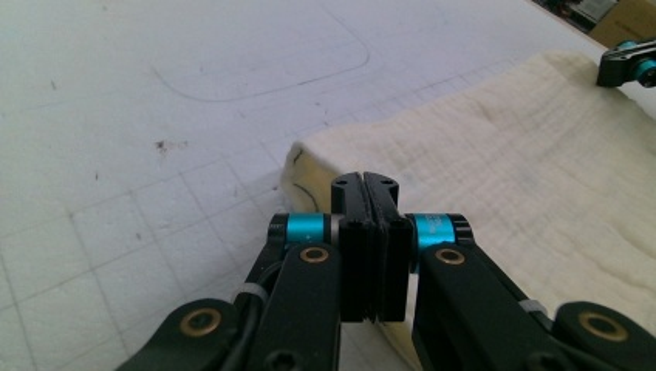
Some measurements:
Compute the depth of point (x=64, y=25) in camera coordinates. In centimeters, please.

17.6 cm

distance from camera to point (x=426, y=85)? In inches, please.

9.3 in

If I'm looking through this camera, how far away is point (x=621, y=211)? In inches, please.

7.9 in

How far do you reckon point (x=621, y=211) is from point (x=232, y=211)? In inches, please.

8.8 in

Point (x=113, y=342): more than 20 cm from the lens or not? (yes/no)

no

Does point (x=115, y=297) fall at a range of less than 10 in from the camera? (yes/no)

yes

